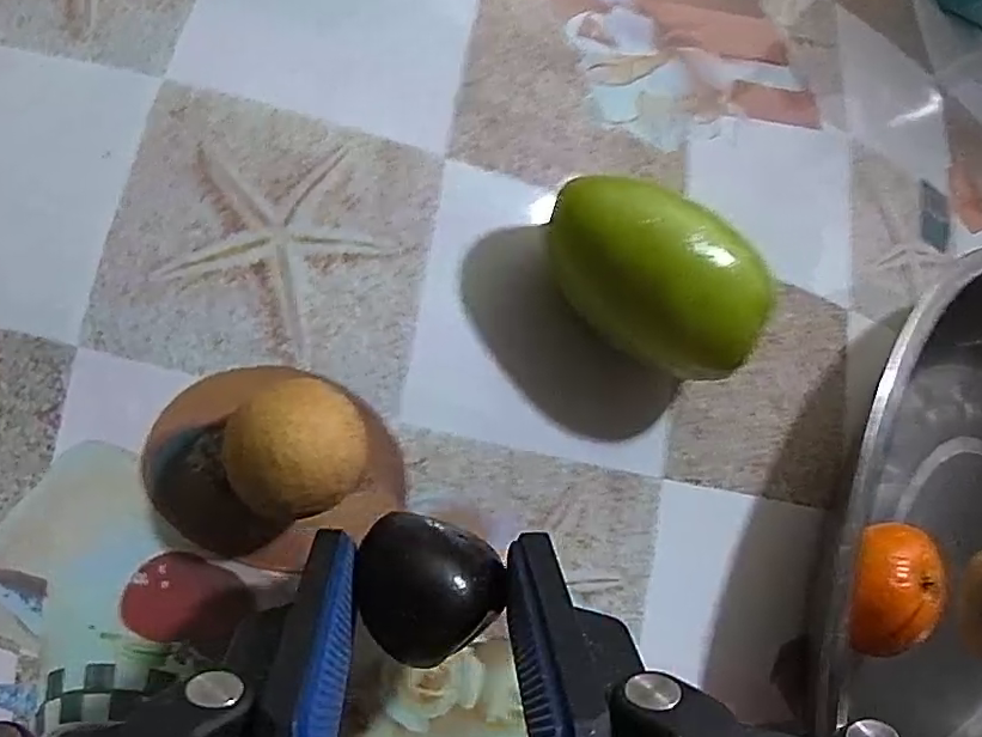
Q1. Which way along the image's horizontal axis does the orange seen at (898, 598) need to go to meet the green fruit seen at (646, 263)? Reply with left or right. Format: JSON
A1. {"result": "left"}

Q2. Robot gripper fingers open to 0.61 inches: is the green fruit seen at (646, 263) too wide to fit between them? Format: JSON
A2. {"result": true}

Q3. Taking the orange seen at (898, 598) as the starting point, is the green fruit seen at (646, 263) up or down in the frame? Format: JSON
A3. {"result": "up"}

